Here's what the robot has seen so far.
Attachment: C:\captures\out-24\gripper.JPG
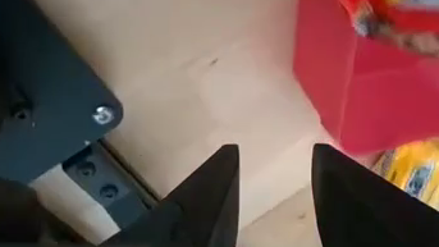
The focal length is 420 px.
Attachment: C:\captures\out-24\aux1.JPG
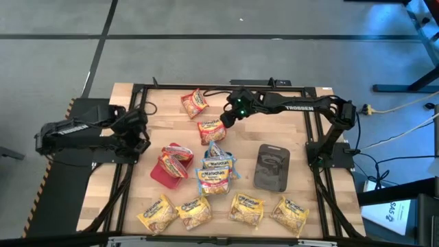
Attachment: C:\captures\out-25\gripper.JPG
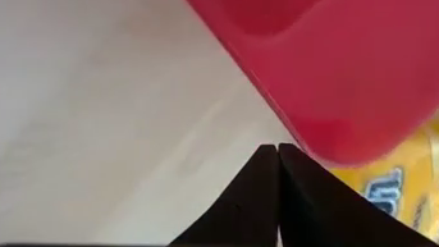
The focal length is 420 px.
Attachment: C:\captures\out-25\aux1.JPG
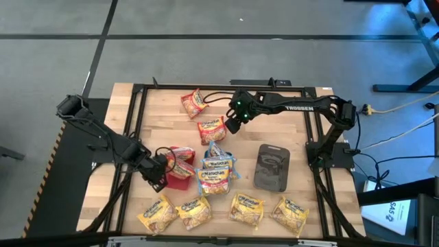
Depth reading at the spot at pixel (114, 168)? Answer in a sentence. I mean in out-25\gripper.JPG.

The camera sees the spot at pixel (114, 168) at a depth of 16.1 centimeters.

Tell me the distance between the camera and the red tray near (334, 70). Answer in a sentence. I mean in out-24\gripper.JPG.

The range from the camera to the red tray near (334, 70) is 19.8 centimeters.

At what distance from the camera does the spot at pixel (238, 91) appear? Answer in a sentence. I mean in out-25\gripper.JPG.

The spot at pixel (238, 91) lies at roughly 16.1 centimeters from the camera.

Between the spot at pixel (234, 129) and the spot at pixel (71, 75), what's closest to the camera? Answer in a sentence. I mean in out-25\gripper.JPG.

Between the spot at pixel (71, 75) and the spot at pixel (234, 129), the nearer to the camera turns out to be the spot at pixel (71, 75).

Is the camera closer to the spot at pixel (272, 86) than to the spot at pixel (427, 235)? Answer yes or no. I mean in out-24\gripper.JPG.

No

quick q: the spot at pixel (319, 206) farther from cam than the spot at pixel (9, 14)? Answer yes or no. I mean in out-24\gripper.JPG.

No

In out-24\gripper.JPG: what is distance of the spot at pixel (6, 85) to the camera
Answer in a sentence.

The scene depth at the spot at pixel (6, 85) is 18.0 centimeters.

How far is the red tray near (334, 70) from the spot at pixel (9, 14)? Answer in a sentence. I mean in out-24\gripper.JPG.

The real-world distance between the red tray near (334, 70) and the spot at pixel (9, 14) is approximately 14.5 centimeters.

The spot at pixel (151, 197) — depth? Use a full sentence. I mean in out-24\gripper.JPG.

The distance between the camera and the spot at pixel (151, 197) comes out to 26.6 centimeters.

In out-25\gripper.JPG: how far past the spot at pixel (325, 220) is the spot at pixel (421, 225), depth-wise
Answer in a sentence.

The front-to-back separation from the spot at pixel (325, 220) back to the spot at pixel (421, 225) is 12.0 centimeters.

